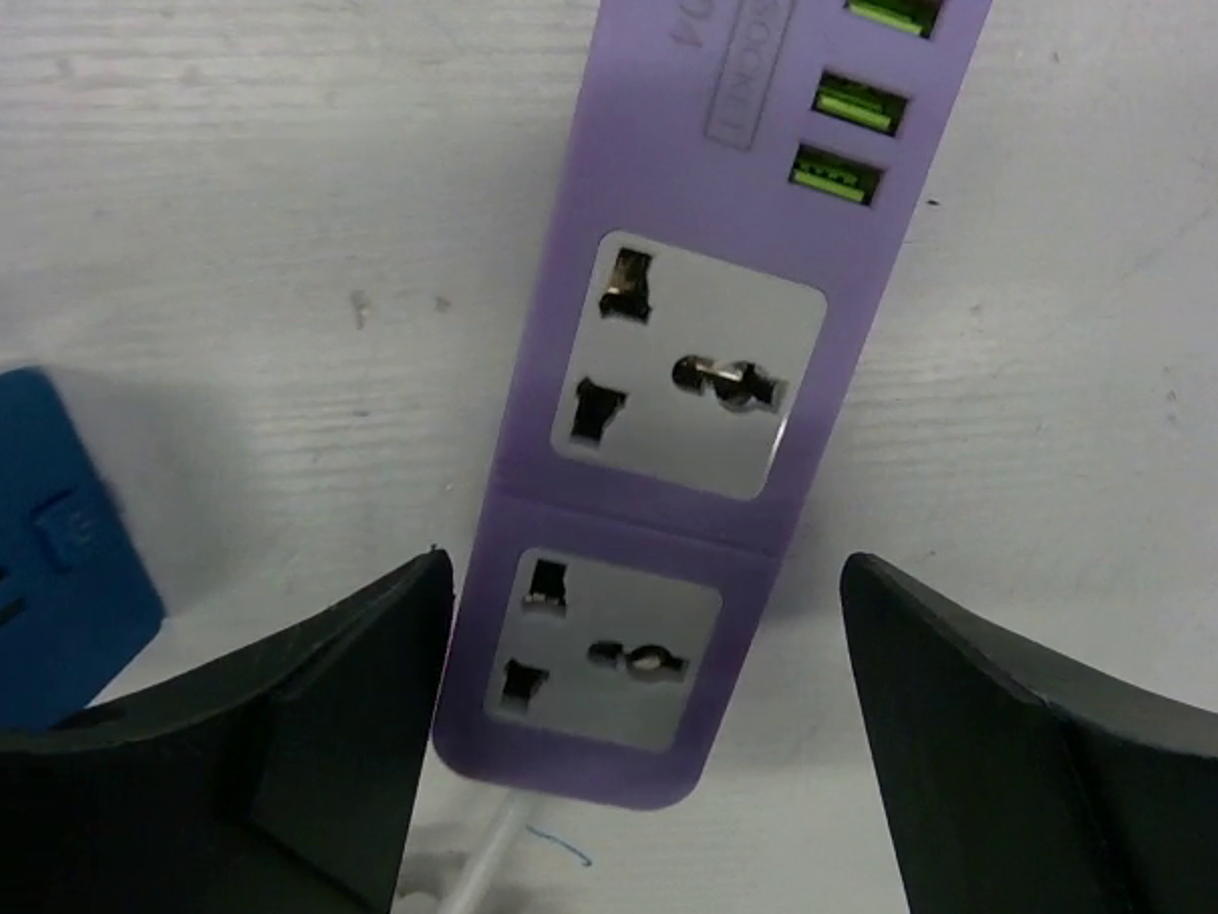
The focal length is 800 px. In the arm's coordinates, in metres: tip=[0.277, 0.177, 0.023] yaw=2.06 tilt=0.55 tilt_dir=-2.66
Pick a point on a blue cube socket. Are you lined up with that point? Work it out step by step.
Blue cube socket: pixel (77, 598)
Going straight down, the gripper lands at: (646, 574)
Error right in the picture: about -0.104 m
Error up in the picture: about -0.001 m
Picture right, in the arm's axes = (cos(yaw), sin(yaw)) = (cos(2.06), sin(2.06)) = (-0.470, 0.883)
Picture up, in the arm's axes = (-sin(yaw), cos(yaw)) = (-0.883, -0.470)
Move = error right * picture right + error up * picture up = -0.104 * (-0.470, 0.883) + (-0.001) * (-0.883, -0.470) = (0.050, -0.091) m
Target = tip + move = (0.277, 0.177) + (0.050, -0.091) = (0.327, 0.086) m
Length of the move = sqrt(0.050^2 + (-0.091)^2) = 0.104 m
Lined up (within 0.02 m)? 0.104 >= 0.02, so no
